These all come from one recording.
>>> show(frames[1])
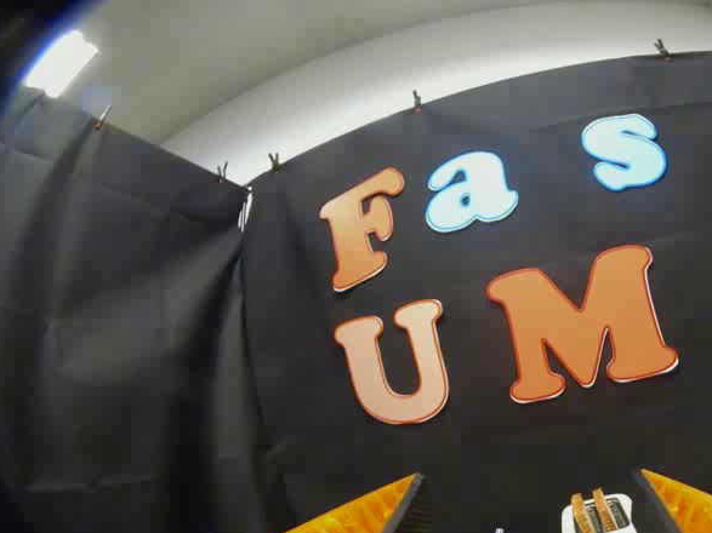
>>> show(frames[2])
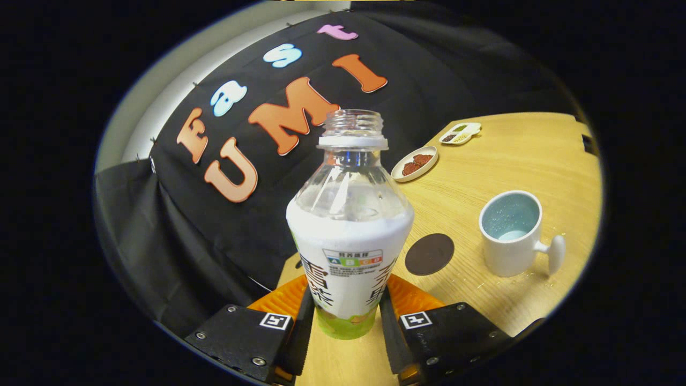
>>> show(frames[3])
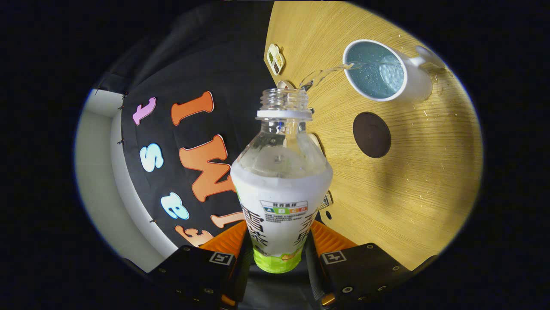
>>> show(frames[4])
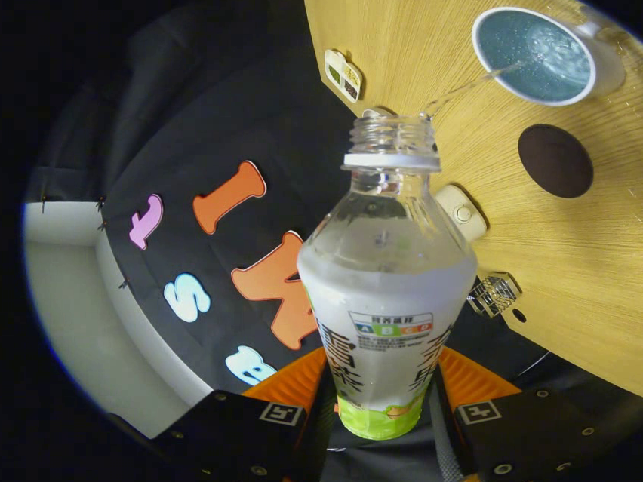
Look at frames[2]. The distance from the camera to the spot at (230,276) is 0.670m.
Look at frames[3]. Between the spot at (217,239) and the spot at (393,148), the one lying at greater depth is the spot at (393,148).
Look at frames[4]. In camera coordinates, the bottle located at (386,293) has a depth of 0.061m.
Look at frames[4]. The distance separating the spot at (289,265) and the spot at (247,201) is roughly 0.270m.
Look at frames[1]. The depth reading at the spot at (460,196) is 0.900m.
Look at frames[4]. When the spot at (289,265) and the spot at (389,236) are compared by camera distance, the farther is the spot at (289,265).
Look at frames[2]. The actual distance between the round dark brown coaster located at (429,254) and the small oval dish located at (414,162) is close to 0.447m.
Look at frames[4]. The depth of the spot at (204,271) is 0.827m.
